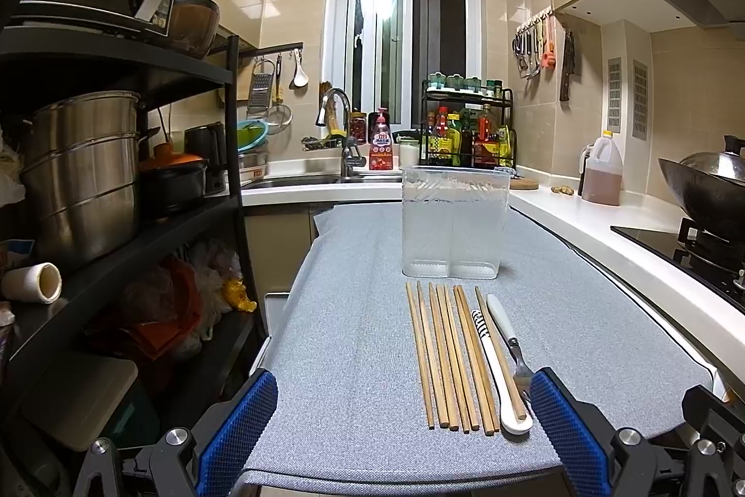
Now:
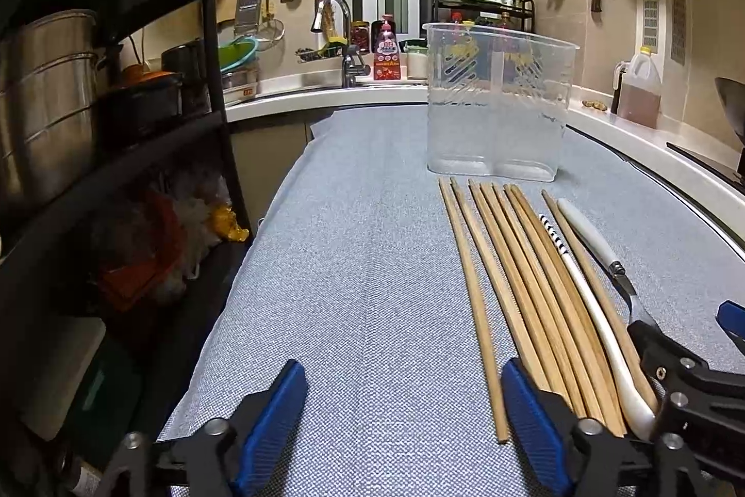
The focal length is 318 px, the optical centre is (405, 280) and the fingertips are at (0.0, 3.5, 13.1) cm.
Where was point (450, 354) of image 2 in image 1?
[400, 389]
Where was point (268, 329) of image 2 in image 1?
[302, 371]
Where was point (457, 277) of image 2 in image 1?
[409, 350]
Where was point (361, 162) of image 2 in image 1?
[355, 265]
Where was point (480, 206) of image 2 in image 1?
[432, 303]
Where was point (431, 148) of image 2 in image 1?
[405, 255]
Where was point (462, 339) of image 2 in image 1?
[410, 383]
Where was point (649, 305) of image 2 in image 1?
[534, 364]
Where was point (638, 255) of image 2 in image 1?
[540, 331]
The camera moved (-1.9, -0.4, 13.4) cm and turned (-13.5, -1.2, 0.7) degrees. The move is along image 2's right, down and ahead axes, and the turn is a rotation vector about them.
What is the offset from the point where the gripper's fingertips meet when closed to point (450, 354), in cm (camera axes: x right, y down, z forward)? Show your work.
In image 1: (400, 389)
Lens distortion: too large to triangulate
Estimated depth ~ 13.2 cm
Right of the camera = (x - centre x) * depth / focal length = (450 - 405) * 13.2 / 318 = 1.9 cm
Down from the camera = (y - centre y) * depth / focal length = (354 - 280) * 13.2 / 318 = 3.1 cm
From the fingertips = (right, down, depth) - fingertips = (1.9, 3.1, 13.2) - (0.0, 3.5, 13.1) = (1.9, -0.4, 0.1) cm
Is that point where the fingertips would close? yes
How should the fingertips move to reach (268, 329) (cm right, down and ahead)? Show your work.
In image 1: (302, 371)
Lens distortion: small
Without the rotation = (302, 371) rotated by (13.5, 1.2, -0.7) degrees = (314, 295)
Parallax in x = 314 - 268 = 46 px
Pixels from centre = 314 - 405 = -91 px
Depth = (focal length * move right - pixels from centre * move ahead) / parallax = (318 * (-1.9) - (-91) * 13.4) / 46 = (-604.2 - (-1219.4)) / 46 = 615.2 / 46 = 13.4 cm
Right of the camera ~ -6.2 cm
Down from the camera ~ 2.2 cm
From the fingertips = (right, down, depth) - fingertips = (-6.2, 2.2, 13.4) - (0.0, 3.5, 13.1) = (-6.2, -1.3, 0.3) cm
Is that point where the fingertips would close? no
